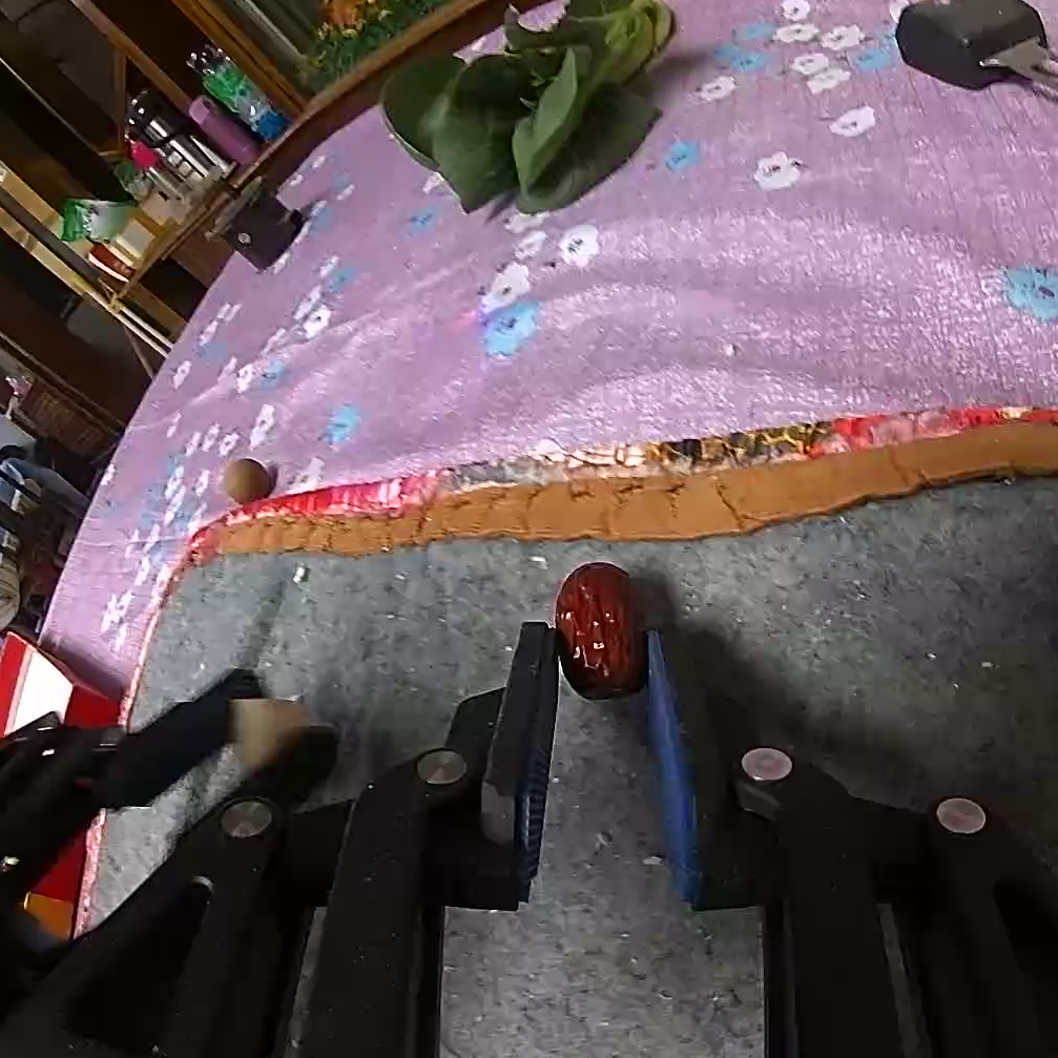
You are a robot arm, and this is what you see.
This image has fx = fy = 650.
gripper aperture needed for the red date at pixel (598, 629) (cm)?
1.7 cm

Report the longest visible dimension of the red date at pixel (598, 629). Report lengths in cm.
2.6 cm

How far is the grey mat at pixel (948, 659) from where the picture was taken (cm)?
9.7 cm

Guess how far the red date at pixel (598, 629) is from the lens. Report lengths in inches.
4.6 in

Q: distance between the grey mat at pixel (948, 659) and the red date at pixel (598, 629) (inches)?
2.5 in

